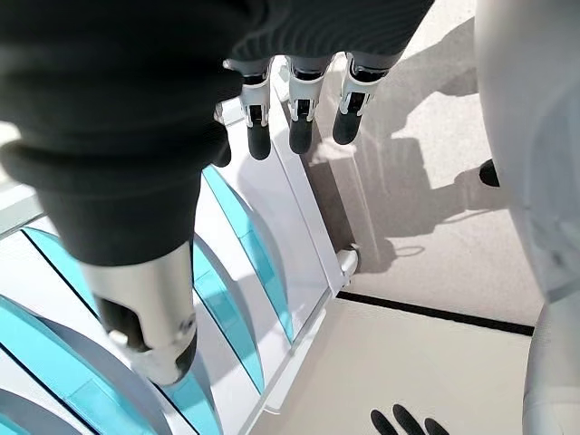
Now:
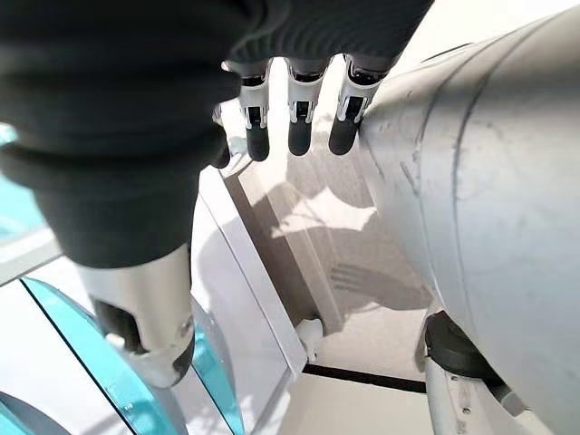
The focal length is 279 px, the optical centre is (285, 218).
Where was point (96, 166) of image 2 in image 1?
on the gripper
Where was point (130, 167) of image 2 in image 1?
on the gripper
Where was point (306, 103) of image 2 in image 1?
on the gripper
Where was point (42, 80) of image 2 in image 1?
on the gripper
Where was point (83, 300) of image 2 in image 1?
hidden
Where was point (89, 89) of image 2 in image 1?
on the gripper
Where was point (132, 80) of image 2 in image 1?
on the gripper
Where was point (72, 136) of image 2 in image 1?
on the gripper
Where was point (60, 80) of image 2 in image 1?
on the gripper
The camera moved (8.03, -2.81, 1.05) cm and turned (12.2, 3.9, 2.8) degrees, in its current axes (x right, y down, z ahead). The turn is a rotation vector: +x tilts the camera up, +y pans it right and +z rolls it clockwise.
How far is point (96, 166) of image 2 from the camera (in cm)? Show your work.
Match in image 1: it moves with the camera, so can't triangulate
Depth by eye ≈ 4.5 cm
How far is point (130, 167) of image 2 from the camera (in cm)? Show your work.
Match in image 1: it moves with the camera, so can't triangulate
Depth by eye ≈ 4.7 cm
